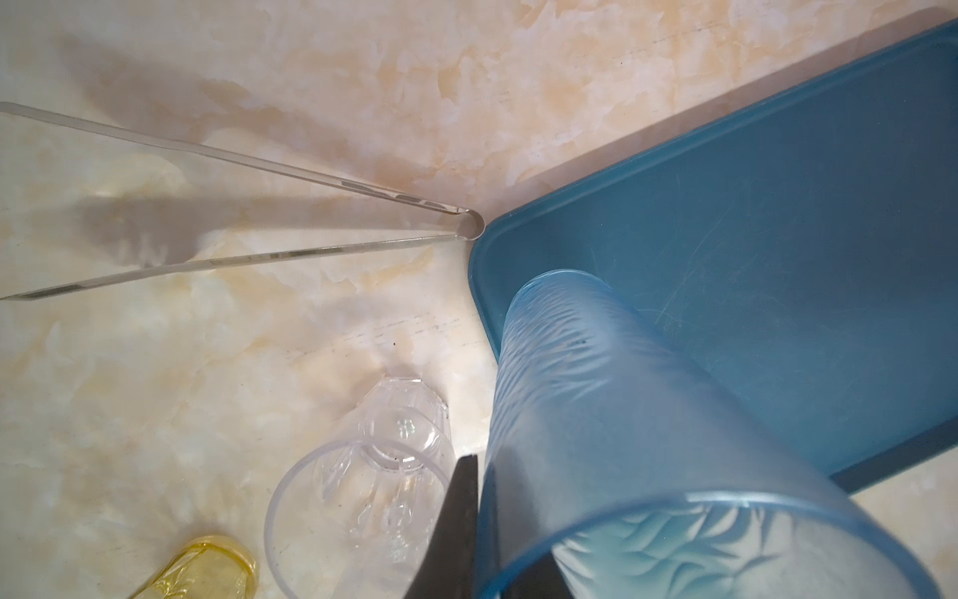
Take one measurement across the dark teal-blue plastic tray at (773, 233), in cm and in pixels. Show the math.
Physical size ≈ 27.8 cm
Opposite edges: (701, 128), (855, 489)
Size in the image = √((855 - 701)² + (489 - 128)²) = 392 px
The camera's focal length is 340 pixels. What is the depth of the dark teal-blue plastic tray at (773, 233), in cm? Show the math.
Depth = focal length × physical size / size in the image = 340 × 27.8 / 392 = 24.1 cm
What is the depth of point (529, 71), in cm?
20.6
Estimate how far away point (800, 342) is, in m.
0.236
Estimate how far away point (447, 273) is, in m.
0.216
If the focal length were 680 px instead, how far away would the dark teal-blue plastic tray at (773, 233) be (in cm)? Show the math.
Depth = focal length × physical size / size in the image = 680 × 27.8 / 392 = 48.2 cm
